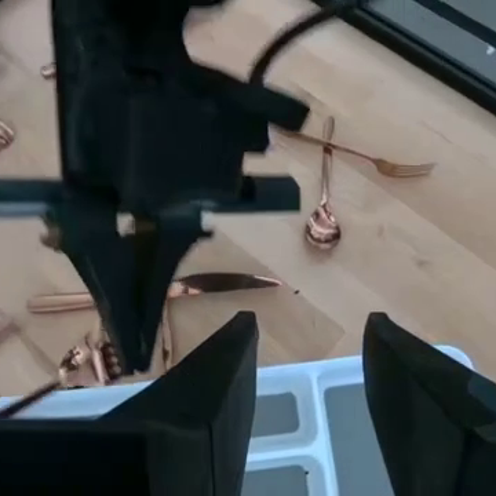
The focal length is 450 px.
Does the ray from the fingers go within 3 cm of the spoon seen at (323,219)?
nope
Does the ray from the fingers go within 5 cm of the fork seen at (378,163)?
nope
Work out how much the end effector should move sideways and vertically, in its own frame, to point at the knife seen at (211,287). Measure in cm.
6.2 cm to the left, then 12.1 cm down
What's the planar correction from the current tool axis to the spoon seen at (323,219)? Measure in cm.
4.3 cm to the right, then 6.9 cm down
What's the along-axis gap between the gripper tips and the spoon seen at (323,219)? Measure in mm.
321 mm
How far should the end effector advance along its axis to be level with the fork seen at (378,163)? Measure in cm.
36.6 cm
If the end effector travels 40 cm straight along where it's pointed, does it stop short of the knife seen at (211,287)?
nope
